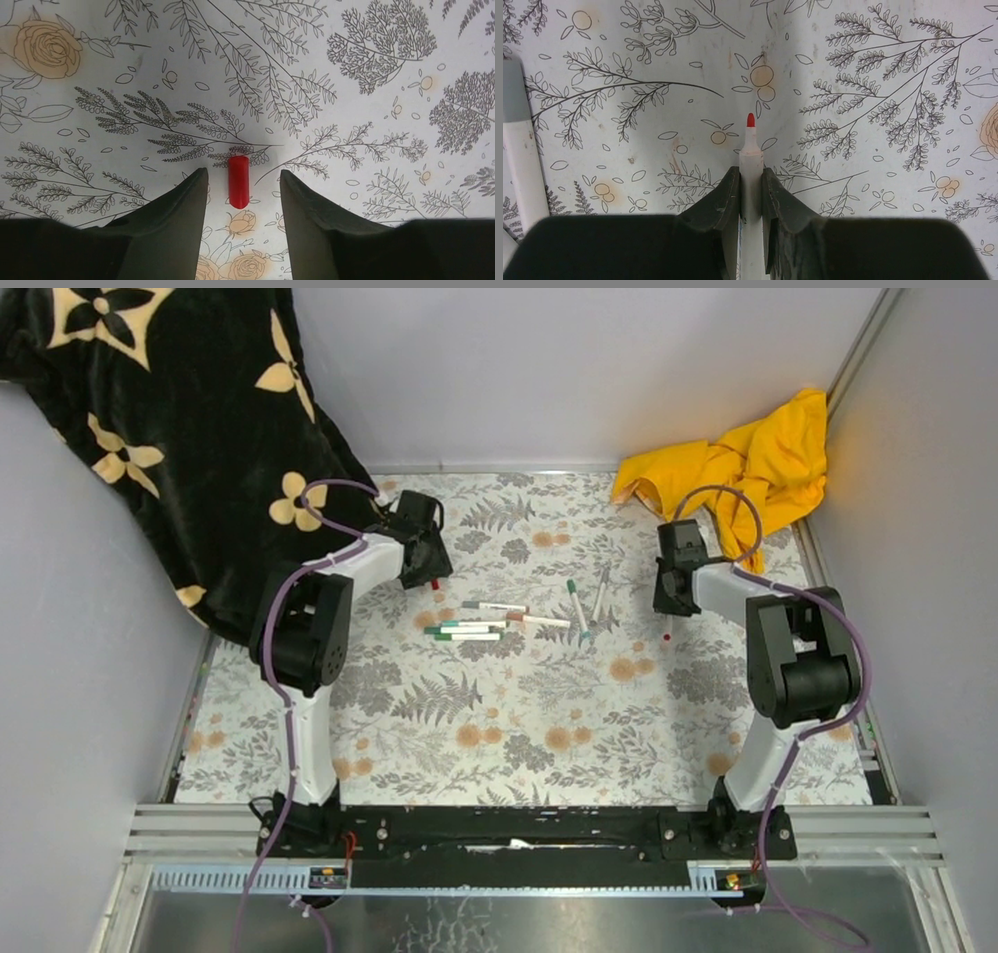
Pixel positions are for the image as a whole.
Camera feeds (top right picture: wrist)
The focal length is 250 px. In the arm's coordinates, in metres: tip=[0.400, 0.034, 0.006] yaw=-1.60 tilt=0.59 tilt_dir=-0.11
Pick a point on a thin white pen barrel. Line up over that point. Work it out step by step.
Thin white pen barrel: at (751, 156)
Spot straight below the gripper: (751, 173)
Offset right in the picture: about -0.001 m
Offset up in the picture: about 0.015 m
Picture right, in the arm's axes = (cos(yaw), sin(yaw)) = (cos(-1.60), sin(-1.60)) = (-0.029, -1.000)
Picture up, in the arm's axes = (-sin(yaw), cos(yaw)) = (1.000, -0.029)
Move = offset right * picture right + offset up * picture up = -0.001 * (-0.029, -1.000) + 0.015 * (1.000, -0.029) = (0.015, 0.001) m
Target = tip + move = (0.400, 0.034) + (0.015, 0.001) = (0.415, 0.035) m
Distance to move = sqrt(0.015^2 + 0.001^2) = 0.015 m
Lined up to begin with (within 0.02 m)? 0.015 < 0.02, so yes
